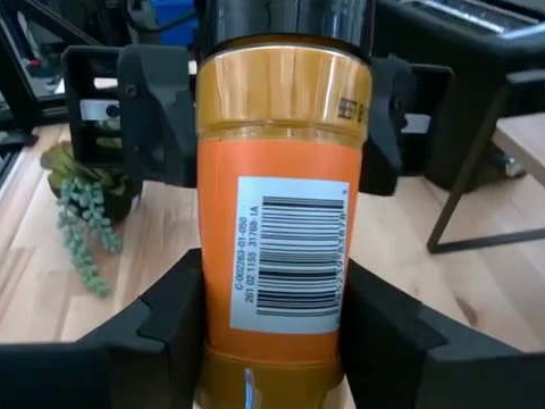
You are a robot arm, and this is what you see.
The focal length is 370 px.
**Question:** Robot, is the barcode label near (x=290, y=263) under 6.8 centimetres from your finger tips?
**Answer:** yes

